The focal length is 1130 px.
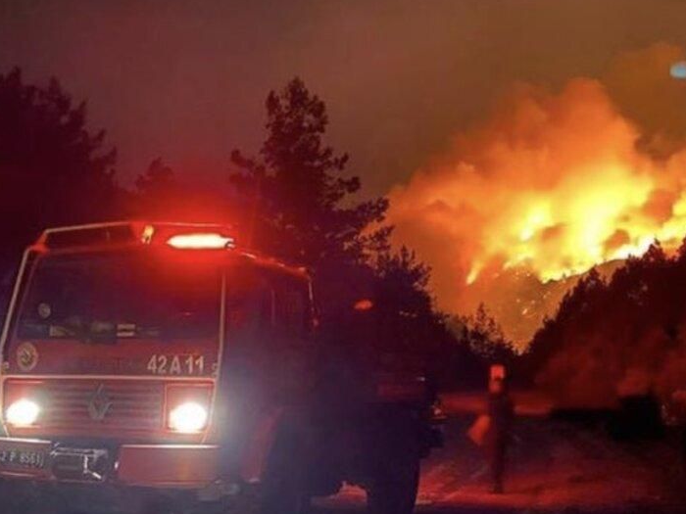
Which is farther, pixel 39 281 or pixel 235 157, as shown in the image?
pixel 235 157

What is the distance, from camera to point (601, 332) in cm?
4217

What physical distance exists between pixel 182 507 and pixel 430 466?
1285 cm

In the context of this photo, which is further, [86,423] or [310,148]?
[310,148]

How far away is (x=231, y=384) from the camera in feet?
29.6

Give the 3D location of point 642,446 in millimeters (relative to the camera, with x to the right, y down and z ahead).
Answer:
(7294, 4641, 27061)

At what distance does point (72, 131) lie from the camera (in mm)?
32224

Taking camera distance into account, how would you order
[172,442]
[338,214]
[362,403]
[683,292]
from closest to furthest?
[172,442], [362,403], [683,292], [338,214]

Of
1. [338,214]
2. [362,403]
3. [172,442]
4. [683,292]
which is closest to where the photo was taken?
[172,442]

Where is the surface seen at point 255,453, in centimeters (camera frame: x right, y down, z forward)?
(-70, 157, 905)

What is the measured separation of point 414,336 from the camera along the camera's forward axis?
73407mm

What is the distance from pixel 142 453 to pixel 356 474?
3.38 metres

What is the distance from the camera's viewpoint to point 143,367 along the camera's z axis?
9148mm

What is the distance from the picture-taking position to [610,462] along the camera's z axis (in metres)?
22.3

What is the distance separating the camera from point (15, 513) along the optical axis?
11487 mm

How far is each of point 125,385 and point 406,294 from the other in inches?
2639

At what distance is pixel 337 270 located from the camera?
199 feet

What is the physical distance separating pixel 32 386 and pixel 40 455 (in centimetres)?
64

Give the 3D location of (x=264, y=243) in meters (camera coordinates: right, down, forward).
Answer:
(-3.91, -0.68, 56.40)

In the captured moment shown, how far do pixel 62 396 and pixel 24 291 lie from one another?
44.7 inches

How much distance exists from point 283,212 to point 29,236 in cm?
3564

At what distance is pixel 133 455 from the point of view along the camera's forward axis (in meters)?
8.87

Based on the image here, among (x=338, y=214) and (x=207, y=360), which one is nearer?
(x=207, y=360)
